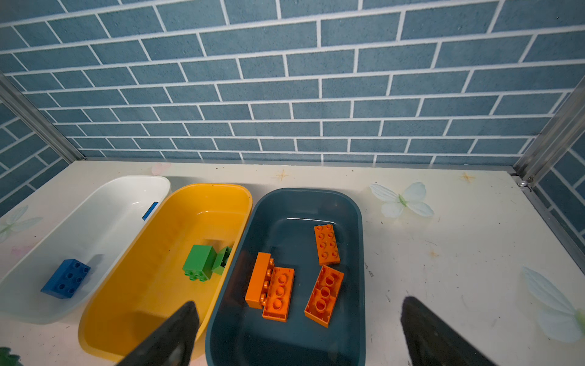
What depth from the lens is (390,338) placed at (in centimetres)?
25.2

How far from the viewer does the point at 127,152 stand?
0.617 m

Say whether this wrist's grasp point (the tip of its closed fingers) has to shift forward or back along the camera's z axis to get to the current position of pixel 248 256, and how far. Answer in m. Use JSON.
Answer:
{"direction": "forward", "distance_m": 0.204}

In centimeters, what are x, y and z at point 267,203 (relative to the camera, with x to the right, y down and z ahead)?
(-5.0, 2.0, 34.4)

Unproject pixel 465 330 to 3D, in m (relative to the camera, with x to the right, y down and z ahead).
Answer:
(0.204, 0.159, 0.251)

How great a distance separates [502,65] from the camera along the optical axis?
32.8 centimetres

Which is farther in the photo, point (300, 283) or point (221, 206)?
point (221, 206)

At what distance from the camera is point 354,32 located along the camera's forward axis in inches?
12.96

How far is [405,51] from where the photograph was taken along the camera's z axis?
335 mm

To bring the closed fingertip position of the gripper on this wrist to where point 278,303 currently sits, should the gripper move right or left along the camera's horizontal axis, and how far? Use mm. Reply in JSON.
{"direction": "left", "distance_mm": 25}

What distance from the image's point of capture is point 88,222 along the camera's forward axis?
383mm

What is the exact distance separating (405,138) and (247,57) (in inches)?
13.86

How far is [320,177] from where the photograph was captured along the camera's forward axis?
454mm

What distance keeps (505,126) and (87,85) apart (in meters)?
0.897

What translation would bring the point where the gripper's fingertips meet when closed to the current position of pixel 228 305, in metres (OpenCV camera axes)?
(-0.083, 0.079, 0.154)

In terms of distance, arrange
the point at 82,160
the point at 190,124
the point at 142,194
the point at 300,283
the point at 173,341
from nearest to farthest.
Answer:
the point at 173,341 → the point at 300,283 → the point at 142,194 → the point at 190,124 → the point at 82,160

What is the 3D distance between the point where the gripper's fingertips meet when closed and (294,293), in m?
0.218

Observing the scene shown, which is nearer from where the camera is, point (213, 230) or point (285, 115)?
point (213, 230)

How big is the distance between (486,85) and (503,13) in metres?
0.097

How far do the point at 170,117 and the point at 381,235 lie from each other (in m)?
0.534

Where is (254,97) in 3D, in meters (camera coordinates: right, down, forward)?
(-0.089, -0.184, 0.431)

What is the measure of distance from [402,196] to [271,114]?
0.314 m

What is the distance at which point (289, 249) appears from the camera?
0.340m

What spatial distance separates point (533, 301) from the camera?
0.865 ft

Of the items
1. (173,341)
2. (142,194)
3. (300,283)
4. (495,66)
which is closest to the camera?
(173,341)

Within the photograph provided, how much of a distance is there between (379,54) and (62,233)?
603 mm

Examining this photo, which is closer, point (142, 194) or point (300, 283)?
point (300, 283)
